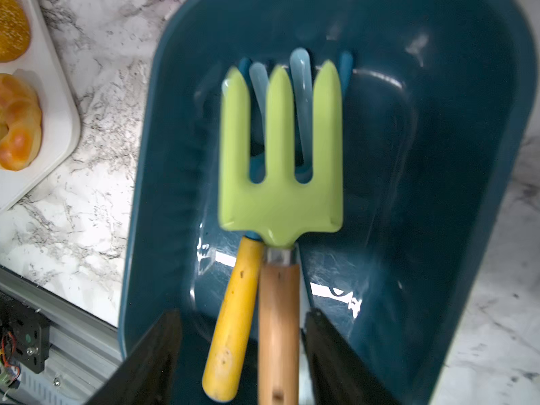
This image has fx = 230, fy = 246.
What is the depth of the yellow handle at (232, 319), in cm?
14.2
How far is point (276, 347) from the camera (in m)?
0.12
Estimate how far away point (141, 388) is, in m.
0.07
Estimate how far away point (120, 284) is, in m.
0.24
